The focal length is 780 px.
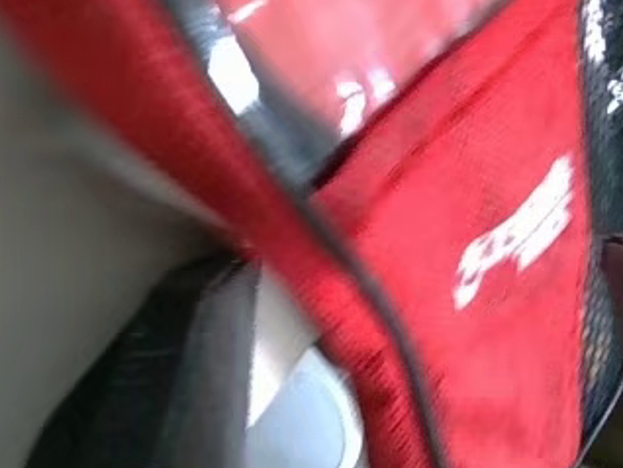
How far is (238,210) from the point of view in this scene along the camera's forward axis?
0.085 m

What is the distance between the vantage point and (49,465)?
68 mm

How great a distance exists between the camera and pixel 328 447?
1.138ft

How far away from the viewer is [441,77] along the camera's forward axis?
0.106 metres

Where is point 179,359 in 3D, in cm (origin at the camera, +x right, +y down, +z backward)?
(-1.2, 1.2, -7.5)

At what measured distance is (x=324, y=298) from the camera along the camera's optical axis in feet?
0.304

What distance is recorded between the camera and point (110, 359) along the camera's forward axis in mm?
77

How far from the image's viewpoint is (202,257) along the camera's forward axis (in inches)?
3.43

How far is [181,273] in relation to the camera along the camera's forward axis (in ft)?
0.280

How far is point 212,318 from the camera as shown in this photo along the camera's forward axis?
0.080m

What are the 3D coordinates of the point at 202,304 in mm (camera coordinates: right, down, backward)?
(-11, 7, -81)

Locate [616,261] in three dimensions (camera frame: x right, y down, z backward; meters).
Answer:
(0.039, 0.004, -0.098)
